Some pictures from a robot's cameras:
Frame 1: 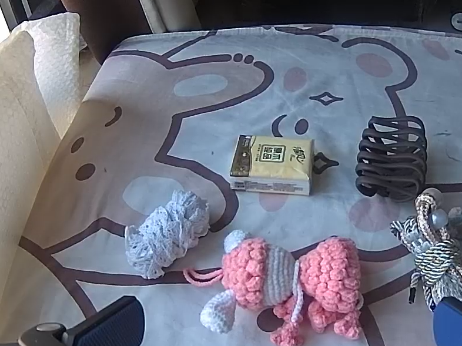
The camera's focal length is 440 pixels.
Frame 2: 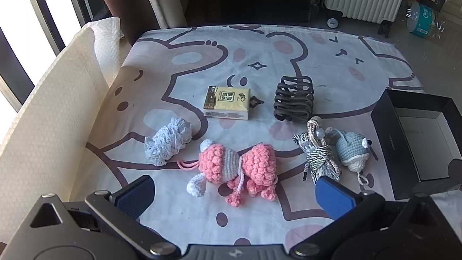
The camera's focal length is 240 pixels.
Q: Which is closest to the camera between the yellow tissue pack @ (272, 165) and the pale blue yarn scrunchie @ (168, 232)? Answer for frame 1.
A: the pale blue yarn scrunchie
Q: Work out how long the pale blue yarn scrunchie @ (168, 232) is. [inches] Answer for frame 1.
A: 3.3 in
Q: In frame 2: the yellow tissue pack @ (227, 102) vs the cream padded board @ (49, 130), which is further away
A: the yellow tissue pack
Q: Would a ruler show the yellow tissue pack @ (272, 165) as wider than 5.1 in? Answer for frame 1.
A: no
